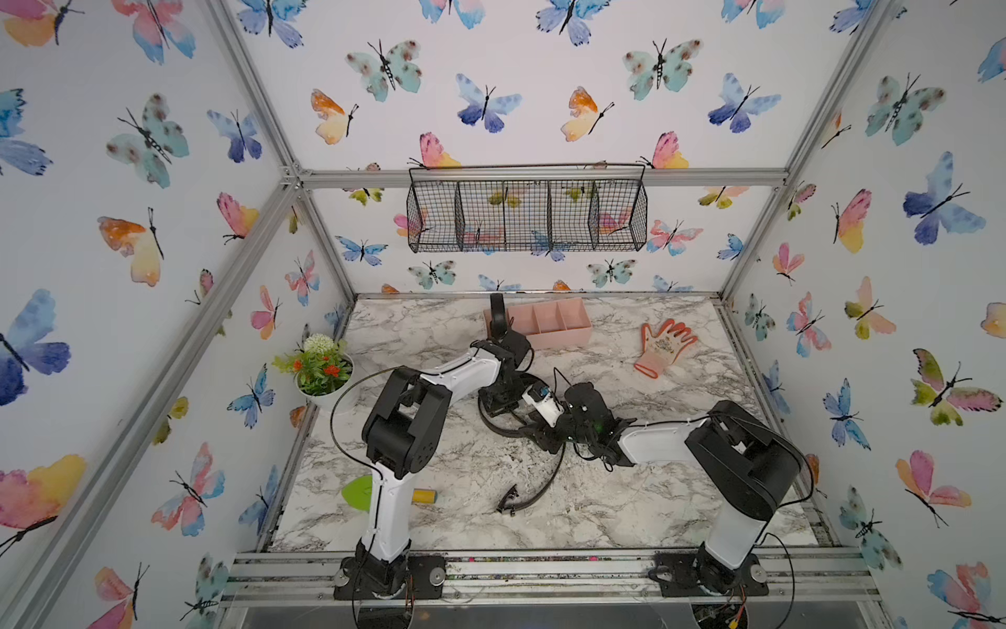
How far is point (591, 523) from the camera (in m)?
0.821
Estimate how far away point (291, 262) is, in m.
0.999
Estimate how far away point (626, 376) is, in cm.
104.9
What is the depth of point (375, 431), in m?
0.551
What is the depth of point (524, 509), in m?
0.835
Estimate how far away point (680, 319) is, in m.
1.175
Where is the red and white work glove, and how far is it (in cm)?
(659, 349), 109.1 cm
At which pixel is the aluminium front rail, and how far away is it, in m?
(255, 578), 0.762 m
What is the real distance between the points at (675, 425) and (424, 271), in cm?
88.7
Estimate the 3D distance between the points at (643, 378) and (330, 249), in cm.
93.3
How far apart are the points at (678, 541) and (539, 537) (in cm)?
28.1
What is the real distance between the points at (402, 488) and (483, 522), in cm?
32.3
